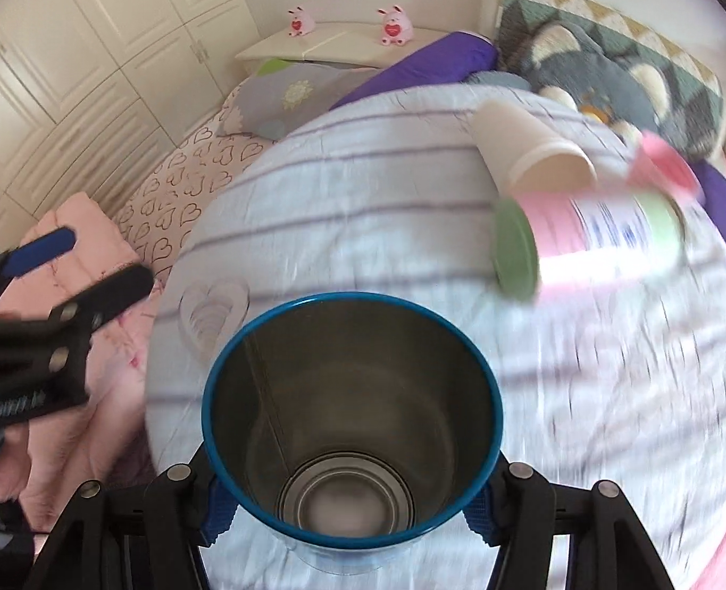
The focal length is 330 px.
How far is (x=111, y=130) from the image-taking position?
112.1cm

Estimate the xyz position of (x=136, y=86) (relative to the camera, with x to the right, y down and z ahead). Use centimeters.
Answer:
(-109.4, -108.5, 110.0)

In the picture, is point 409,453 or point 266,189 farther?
point 266,189

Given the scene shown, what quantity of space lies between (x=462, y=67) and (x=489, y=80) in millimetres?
71

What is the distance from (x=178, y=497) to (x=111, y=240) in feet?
3.037

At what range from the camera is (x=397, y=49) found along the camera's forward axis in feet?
2.897

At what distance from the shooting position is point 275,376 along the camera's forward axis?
0.105 metres

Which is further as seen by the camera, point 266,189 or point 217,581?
point 266,189

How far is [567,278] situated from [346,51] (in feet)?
3.854

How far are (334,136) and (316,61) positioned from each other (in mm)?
1008

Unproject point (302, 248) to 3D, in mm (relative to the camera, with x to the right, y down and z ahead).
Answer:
(-43, -34, 232)

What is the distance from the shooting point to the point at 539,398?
0.164 meters

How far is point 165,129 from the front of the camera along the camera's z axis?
138.4 cm

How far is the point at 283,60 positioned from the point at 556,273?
132.8cm

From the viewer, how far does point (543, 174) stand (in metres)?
0.169

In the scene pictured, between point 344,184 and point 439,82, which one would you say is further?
point 439,82

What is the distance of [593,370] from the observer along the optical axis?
0.536 ft

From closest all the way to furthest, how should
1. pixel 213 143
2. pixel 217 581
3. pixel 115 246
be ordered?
pixel 217 581 < pixel 115 246 < pixel 213 143

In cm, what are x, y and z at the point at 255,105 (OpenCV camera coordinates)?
(-36.6, -68.2, 98.0)

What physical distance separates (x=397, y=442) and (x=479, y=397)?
0.165 feet

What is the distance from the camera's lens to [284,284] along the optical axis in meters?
0.221

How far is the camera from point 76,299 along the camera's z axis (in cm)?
9.2

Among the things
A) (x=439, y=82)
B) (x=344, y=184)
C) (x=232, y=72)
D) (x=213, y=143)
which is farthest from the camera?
(x=232, y=72)
